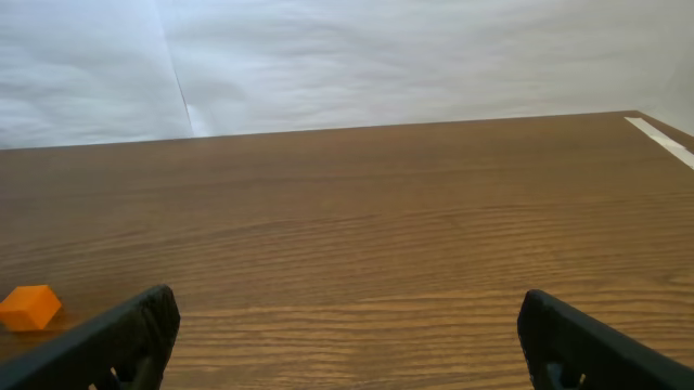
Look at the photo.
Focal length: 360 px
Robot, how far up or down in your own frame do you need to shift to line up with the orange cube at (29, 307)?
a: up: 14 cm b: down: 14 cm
b
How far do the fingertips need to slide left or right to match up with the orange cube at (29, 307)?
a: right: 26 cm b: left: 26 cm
b
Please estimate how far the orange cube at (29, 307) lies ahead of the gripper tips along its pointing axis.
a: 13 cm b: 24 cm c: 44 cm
a
